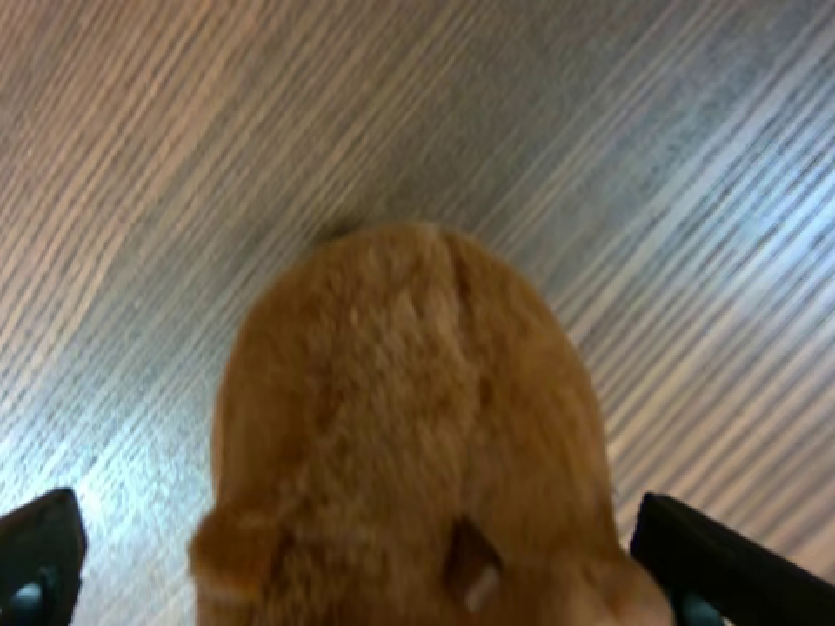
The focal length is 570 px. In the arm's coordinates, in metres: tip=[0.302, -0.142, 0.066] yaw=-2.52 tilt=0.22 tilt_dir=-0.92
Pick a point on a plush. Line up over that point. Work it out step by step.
Plush: at (411, 433)
Spot straight below the gripper: (362, 517)
Gap right in the image ≈ 0.008 m
Gap up in the image ≈ 0.019 m
Image right, in the arm's axes = (cos(yaw), sin(yaw)) = (cos(-2.52), sin(-2.52)) = (-0.813, -0.582)
Image up, in the arm's axes = (-sin(yaw), cos(yaw)) = (0.582, -0.813)
Move = gap right · image right + gap up · image up = 0.008 · (-0.813, -0.582) + 0.019 · (0.582, -0.813) = (0.005, -0.020) m
Target = tip + move = (0.302, -0.142) + (0.005, -0.020) = (0.307, -0.162) m
Length of the move = √(0.005² + (-0.020)²) = 0.021 m
Already lined up (within 0.02 m)? 0.021 ≥ 0.02, so no
